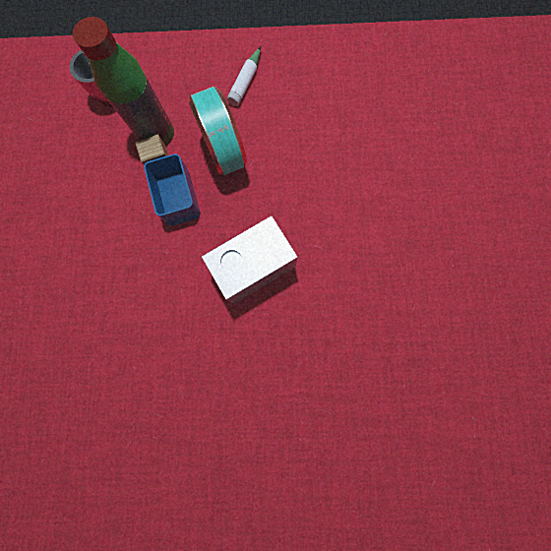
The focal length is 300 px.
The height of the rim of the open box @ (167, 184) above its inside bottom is 0.032 metres.
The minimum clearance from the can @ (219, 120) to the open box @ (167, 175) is 0.033 metres.
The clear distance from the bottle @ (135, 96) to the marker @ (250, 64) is 0.077 metres.
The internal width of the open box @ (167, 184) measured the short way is 0.039 metres.
